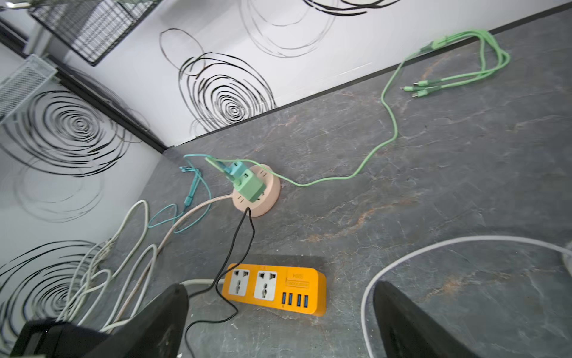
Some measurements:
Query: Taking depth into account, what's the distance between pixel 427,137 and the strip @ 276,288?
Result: 30.3 cm
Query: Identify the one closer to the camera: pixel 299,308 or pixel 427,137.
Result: pixel 299,308
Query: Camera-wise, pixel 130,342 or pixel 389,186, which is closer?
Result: pixel 130,342
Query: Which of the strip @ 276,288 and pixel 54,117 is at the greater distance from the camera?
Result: pixel 54,117
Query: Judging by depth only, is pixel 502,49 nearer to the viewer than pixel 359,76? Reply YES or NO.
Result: YES
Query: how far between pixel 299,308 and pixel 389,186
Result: 19.9 cm
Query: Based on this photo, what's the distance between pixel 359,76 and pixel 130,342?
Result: 54.0 cm
